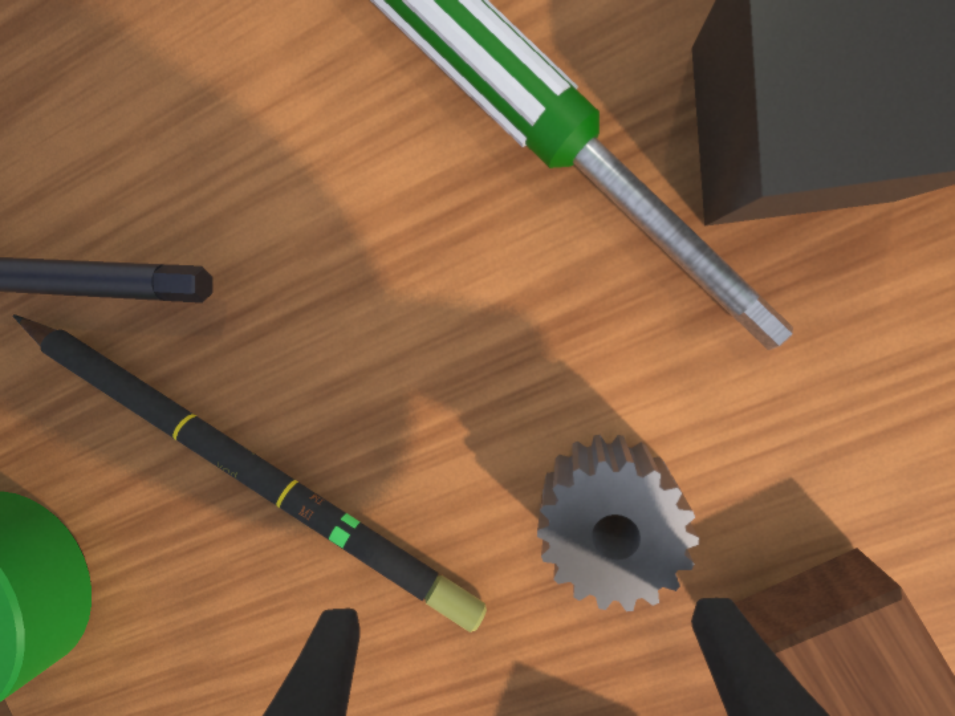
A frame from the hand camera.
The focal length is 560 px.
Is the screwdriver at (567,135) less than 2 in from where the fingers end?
nope
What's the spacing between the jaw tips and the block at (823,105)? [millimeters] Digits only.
97
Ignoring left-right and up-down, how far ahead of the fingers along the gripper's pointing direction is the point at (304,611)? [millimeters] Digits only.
30
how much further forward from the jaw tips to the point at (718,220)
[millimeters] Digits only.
46
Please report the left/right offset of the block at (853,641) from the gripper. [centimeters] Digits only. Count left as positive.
-6.3
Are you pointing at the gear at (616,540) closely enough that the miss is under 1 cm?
nope
